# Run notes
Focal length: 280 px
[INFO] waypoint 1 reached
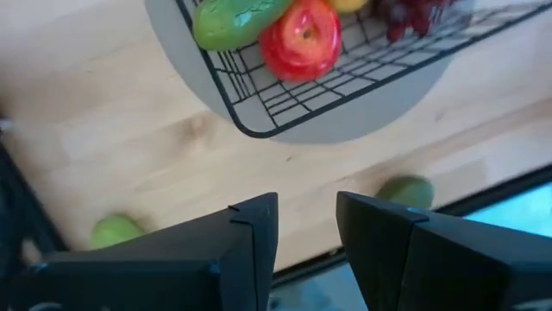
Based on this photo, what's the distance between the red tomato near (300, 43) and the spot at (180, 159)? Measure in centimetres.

approximately 18.9 cm

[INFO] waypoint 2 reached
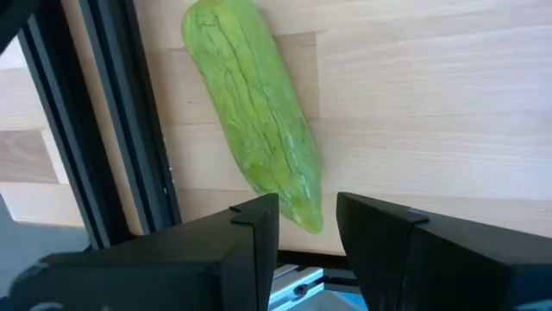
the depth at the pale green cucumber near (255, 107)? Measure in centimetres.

approximately 13.8 cm

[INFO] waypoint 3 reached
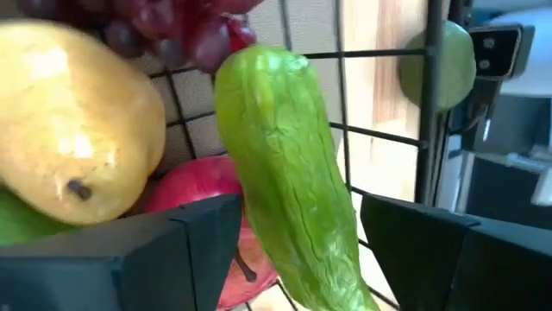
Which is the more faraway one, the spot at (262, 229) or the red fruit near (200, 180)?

the red fruit near (200, 180)

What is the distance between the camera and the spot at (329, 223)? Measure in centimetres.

approximately 8.7 cm

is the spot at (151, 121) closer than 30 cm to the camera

yep

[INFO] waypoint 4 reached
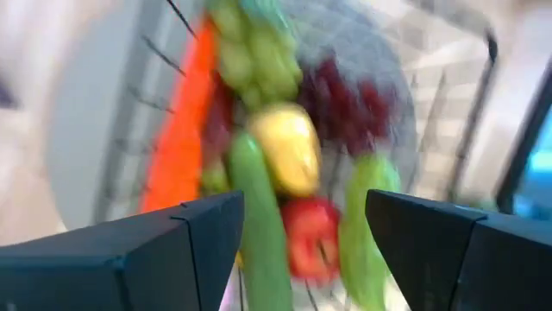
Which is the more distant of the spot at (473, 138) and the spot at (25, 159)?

the spot at (473, 138)

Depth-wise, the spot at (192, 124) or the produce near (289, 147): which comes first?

the spot at (192, 124)

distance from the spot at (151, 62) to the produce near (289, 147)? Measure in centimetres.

approximately 15.1 cm

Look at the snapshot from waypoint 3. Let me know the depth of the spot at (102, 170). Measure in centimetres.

approximately 8.4 cm

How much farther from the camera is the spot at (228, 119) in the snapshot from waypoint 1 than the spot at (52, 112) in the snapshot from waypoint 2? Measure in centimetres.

13.6 cm

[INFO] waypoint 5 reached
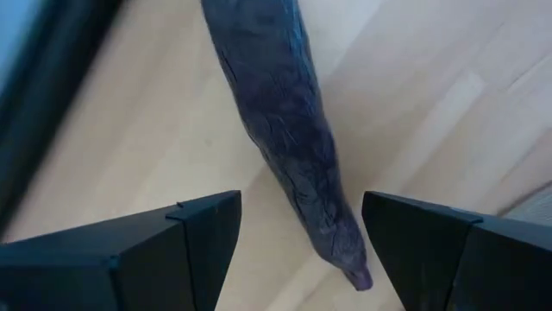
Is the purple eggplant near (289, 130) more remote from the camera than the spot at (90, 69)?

nope

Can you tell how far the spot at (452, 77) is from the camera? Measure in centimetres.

approximately 12.4 cm

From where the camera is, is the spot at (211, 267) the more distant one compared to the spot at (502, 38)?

nope

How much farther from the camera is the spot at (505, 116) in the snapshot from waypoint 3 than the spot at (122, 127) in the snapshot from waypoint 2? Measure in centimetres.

67.4 cm

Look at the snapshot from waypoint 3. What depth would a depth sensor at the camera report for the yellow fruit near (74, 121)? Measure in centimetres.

approximately 8.3 cm

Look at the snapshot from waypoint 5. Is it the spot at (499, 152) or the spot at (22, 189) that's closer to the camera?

the spot at (499, 152)

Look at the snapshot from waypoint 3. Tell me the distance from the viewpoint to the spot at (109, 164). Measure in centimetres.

approximately 8.5 cm

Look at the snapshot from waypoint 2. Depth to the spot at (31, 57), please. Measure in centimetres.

approximately 17.7 cm

